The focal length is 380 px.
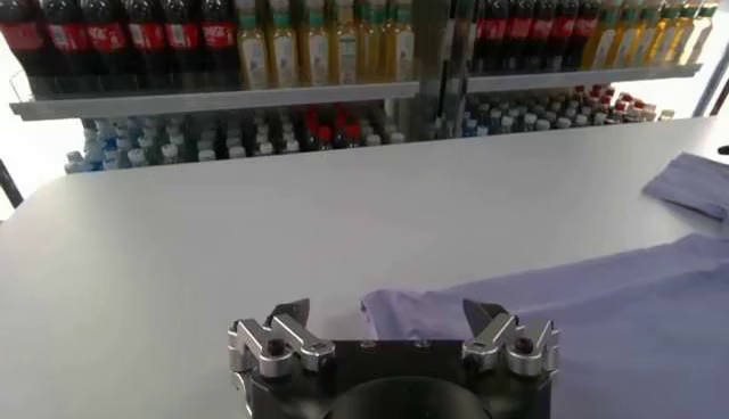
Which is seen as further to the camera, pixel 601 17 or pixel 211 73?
pixel 601 17

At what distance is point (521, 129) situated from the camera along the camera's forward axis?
3.755 ft

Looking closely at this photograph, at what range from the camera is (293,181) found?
37.6 cm

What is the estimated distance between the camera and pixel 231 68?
2.815ft

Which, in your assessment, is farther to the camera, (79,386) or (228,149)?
(228,149)

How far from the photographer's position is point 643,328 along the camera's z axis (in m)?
0.240

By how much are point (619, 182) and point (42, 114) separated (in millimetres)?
1044

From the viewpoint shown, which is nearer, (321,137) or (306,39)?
(306,39)

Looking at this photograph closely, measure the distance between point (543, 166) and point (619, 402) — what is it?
0.279m

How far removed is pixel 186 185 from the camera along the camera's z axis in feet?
1.195

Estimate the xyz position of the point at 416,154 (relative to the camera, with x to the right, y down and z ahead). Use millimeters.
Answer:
(59, -71, 435)

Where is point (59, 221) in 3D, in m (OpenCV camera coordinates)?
(-0.254, 0.005, 0.310)

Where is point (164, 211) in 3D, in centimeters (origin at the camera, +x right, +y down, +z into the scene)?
(-17.5, -0.4, 32.7)

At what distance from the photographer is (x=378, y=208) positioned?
0.342m

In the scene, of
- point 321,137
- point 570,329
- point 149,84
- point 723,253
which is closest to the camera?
point 570,329

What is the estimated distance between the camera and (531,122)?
1.128 metres

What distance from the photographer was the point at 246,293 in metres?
0.253

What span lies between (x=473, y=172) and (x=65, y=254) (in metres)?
0.370

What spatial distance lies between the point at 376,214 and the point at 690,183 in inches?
13.60

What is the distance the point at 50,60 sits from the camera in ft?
2.475

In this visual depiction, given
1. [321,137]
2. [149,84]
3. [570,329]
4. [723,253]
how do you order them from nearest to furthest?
[570,329] → [723,253] → [149,84] → [321,137]

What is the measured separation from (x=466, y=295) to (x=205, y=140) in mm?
917

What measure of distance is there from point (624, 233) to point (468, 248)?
145 mm
